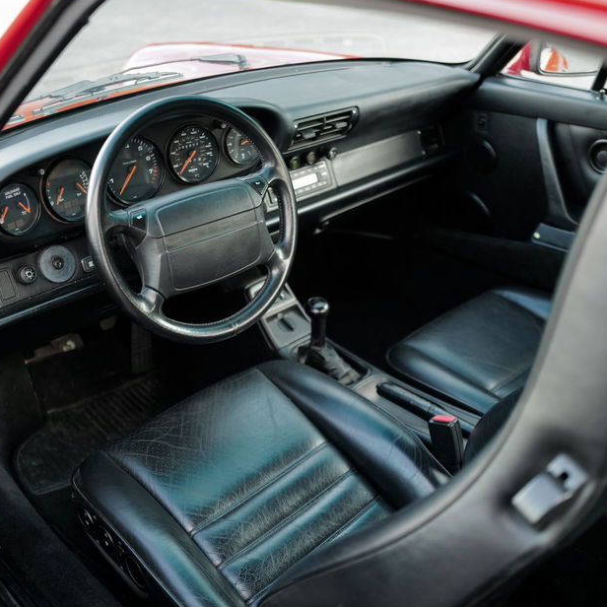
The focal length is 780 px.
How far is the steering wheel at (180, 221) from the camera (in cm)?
125.4
